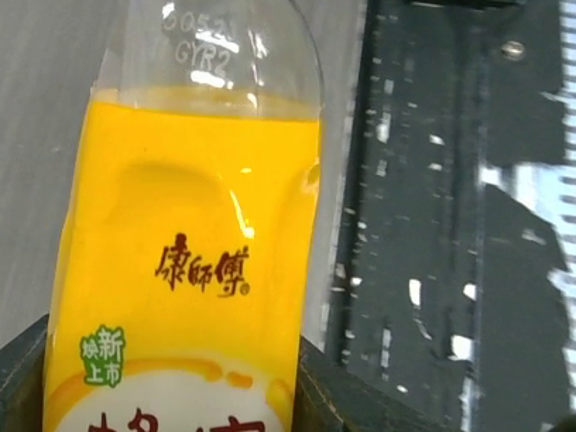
The surface at (564,321) appears at a camera distance of 32cm.
distance from the surface at (55,147) to the surface at (564,321) is roughly 28cm
Relative to the camera, the surface at (37,292) sits at a depth of 29cm.
